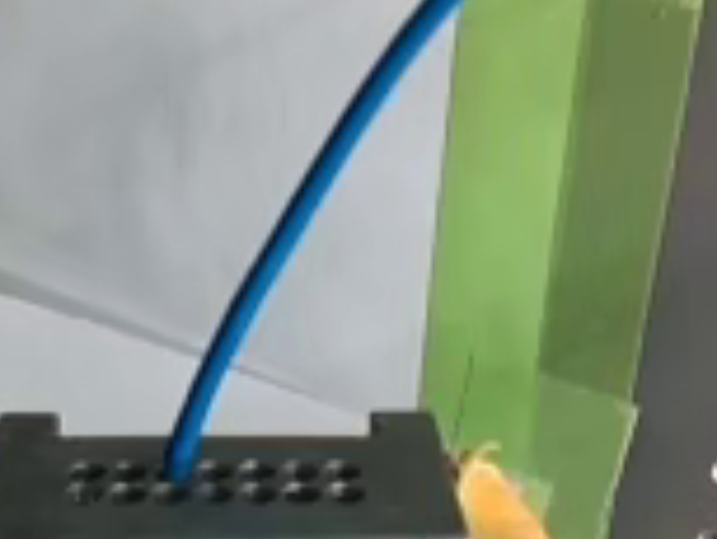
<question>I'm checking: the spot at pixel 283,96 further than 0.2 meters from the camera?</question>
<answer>yes</answer>
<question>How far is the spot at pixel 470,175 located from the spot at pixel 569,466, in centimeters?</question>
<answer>7.6 centimeters</answer>
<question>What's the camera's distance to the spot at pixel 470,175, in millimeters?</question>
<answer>332 millimeters</answer>
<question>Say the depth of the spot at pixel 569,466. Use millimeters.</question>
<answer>349 millimeters</answer>
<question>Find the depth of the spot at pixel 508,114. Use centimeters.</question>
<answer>32.4 centimeters</answer>
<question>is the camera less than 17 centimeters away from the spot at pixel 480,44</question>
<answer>no</answer>
